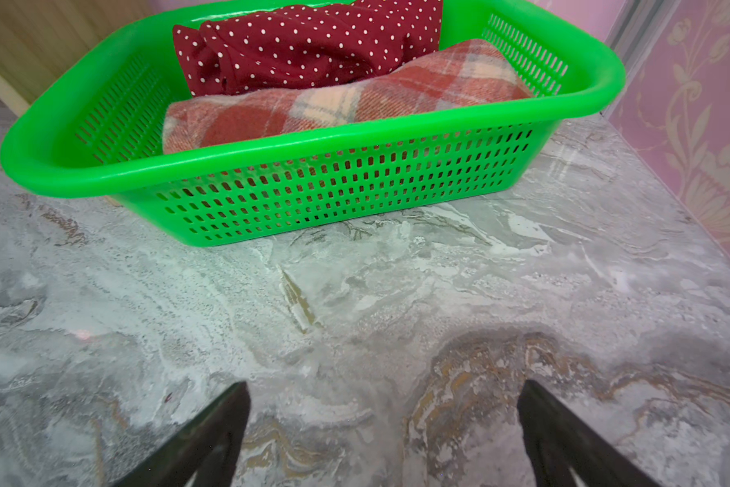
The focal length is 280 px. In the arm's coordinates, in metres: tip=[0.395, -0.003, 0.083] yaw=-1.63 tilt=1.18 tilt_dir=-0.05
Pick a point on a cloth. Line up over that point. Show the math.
Cloth: at (299, 46)
Where the gripper would land: (384, 433)
Offset right in the picture ≈ -0.074 m
Offset up in the picture ≈ 0.260 m
Picture right, in the arm's axes = (cos(yaw), sin(yaw)) = (cos(-1.63), sin(-1.63)) = (-0.059, -0.998)
Picture up, in the arm's axes = (-sin(yaw), cos(yaw)) = (0.998, -0.059)
Move = offset right · picture right + offset up · picture up = -0.074 · (-0.059, -0.998) + 0.260 · (0.998, -0.059) = (0.264, 0.059) m
Goal = tip + move = (0.395, -0.003) + (0.264, 0.059) = (0.659, 0.056) m
Distance to move = √(0.264² + 0.059²) = 0.271 m
Lined up to begin with (within 0.02 m)? 0.271 ≥ 0.02, so no
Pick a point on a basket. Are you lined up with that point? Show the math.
Basket: at (81, 147)
Where the gripper would land: (384, 433)
Offset right in the picture ≈ -0.194 m
Offset up in the picture ≈ 0.134 m
Picture right, in the arm's axes = (cos(yaw), sin(yaw)) = (cos(-1.63), sin(-1.63)) = (-0.059, -0.998)
Picture up, in the arm's axes = (-sin(yaw), cos(yaw)) = (0.998, -0.059)
Move = offset right · picture right + offset up · picture up = -0.194 · (-0.059, -0.998) + 0.134 · (0.998, -0.059) = (0.145, 0.186) m
Goal = tip + move = (0.395, -0.003) + (0.145, 0.186) = (0.540, 0.183) m
Distance to move = √(0.145² + 0.186²) = 0.236 m
Lined up (within 0.02 m)? 0.236 ≥ 0.02, so no
